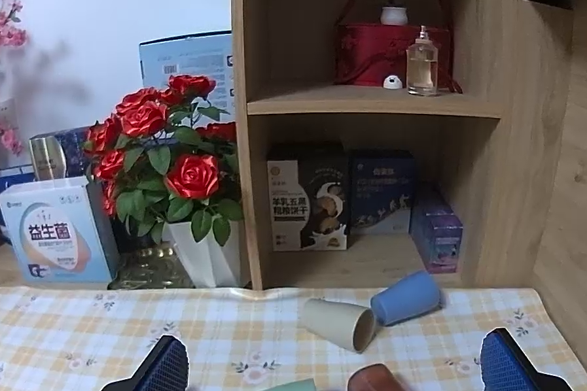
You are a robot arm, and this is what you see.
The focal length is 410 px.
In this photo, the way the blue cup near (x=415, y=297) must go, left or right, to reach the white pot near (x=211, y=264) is left.
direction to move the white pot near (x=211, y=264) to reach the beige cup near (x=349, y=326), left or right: right
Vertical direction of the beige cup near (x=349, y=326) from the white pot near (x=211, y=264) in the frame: down
